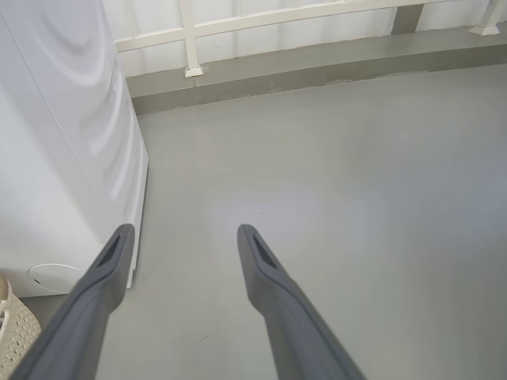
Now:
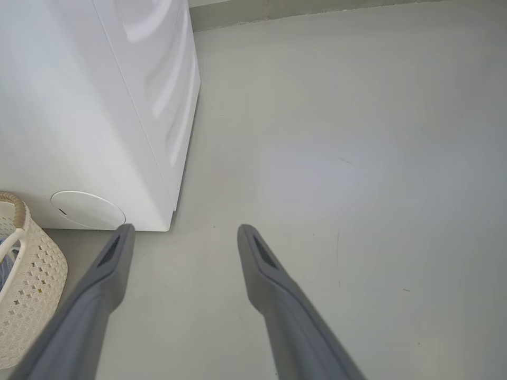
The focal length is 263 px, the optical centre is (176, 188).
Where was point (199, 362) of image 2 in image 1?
out of view
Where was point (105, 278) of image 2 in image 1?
on the gripper
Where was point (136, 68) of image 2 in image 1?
[97, 169]
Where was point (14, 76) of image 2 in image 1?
[13, 189]
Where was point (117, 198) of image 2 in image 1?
[86, 265]
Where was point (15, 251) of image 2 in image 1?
[0, 320]
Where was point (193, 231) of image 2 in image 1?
[150, 285]
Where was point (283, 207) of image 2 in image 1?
[218, 257]
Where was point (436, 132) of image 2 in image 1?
[321, 189]
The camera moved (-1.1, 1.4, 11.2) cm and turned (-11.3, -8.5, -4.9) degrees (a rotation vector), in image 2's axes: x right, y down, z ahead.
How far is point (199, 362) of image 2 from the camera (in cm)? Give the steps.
Match in image 1: out of view, so can't triangulate
Estimated depth ≈ 28.7 cm
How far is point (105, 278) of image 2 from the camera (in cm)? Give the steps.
Match in image 1: it moves with the camera, so can't triangulate
Estimated depth ≈ 7.7 cm
